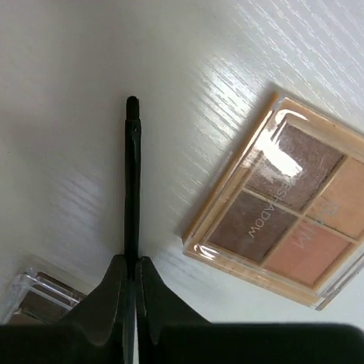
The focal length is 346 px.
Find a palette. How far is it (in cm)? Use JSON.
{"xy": [303, 234], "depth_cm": 13.4}
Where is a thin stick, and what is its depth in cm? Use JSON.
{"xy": [133, 172], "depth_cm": 12.5}
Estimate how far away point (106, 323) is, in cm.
7.6
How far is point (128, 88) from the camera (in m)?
0.114
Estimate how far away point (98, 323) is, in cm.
7.6
